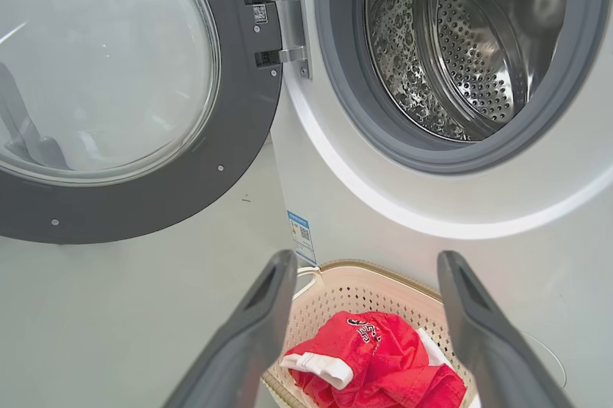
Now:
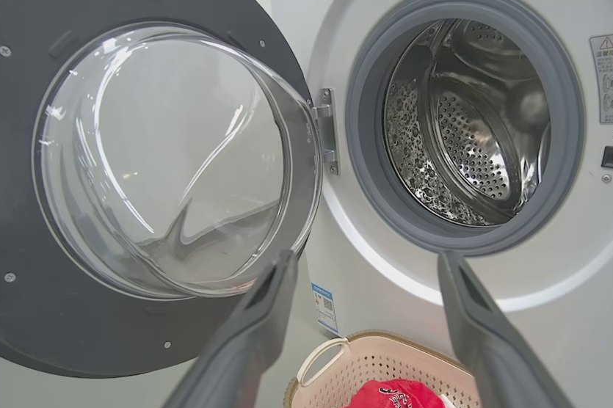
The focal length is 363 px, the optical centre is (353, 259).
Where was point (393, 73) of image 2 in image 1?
out of view
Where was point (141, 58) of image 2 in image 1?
out of view
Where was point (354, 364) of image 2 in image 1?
[327, 295]
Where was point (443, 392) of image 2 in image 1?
[422, 326]
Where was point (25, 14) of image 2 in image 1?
out of view
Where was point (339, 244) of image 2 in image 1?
[312, 161]
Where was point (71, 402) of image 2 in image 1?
[38, 330]
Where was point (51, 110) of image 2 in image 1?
out of view
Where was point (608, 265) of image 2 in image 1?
out of view
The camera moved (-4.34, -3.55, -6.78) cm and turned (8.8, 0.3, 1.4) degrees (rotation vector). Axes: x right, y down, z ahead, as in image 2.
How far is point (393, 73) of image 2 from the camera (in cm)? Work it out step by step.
Same point in image 1: out of view, so can't triangulate
Depth: about 48.1 cm
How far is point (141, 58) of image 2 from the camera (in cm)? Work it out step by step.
Same point in image 1: out of view, so can't triangulate
Depth: about 33.1 cm
